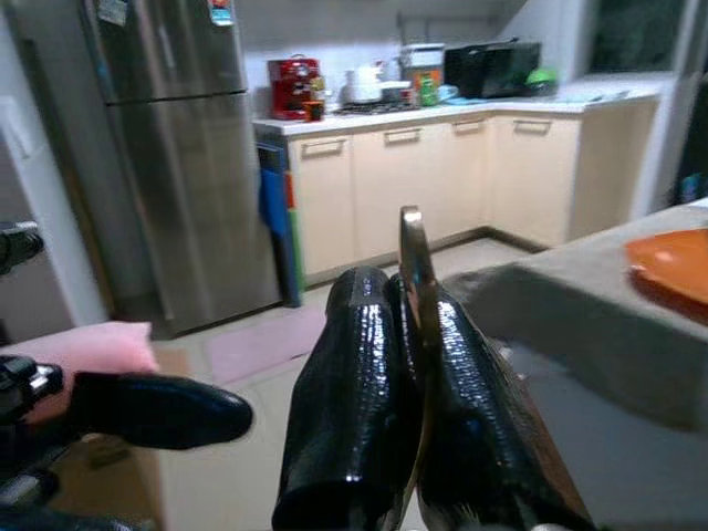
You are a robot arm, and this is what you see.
- Which of the point at column 25, row 462 and the point at column 566, row 250 is at the front, depth-wise?
- The point at column 25, row 462
- In this picture, how far from the camera is the point at column 426, row 379? (in centimetres)
- 6.3 cm
- How do the point at column 141, row 389 and the point at column 611, row 305 compare, which is closer to the camera?
- The point at column 141, row 389
- Distance of the point at column 467, row 372 from the lens? (in centimetres)
- 6.2 cm
